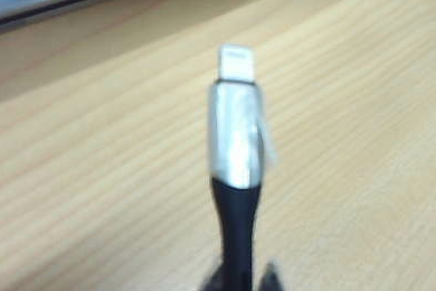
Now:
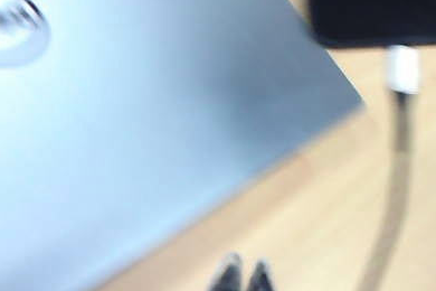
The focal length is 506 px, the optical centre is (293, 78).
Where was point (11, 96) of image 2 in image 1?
out of view
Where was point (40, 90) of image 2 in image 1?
out of view
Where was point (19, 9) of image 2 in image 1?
out of view
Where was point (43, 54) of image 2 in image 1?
out of view
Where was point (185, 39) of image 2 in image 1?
out of view
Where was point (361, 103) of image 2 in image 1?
out of view
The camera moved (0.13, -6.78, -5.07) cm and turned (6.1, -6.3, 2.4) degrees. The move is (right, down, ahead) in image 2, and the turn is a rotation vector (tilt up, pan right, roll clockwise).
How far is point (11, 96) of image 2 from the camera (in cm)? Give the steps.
Match in image 1: out of view, so can't triangulate
Depth by eye: about 20.7 cm
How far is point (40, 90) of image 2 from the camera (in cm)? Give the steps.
Match in image 1: out of view, so can't triangulate
Depth by eye: about 21.4 cm
